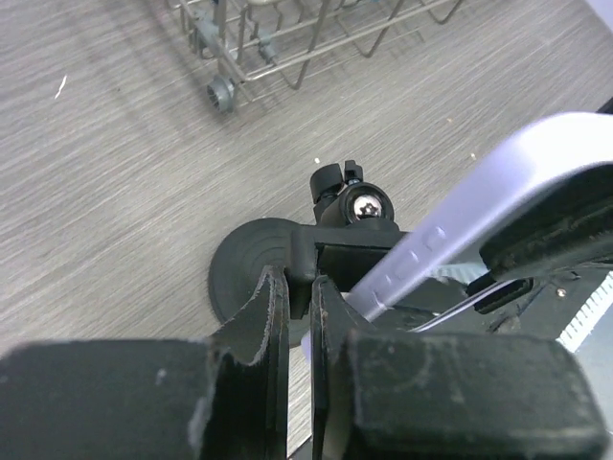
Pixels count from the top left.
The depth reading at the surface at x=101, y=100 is 0.336 meters.
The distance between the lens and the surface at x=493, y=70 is 0.466 meters.
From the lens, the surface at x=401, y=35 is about 0.439 meters away.
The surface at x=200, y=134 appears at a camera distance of 0.350 meters.
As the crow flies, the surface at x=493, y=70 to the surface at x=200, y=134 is 0.370 meters.
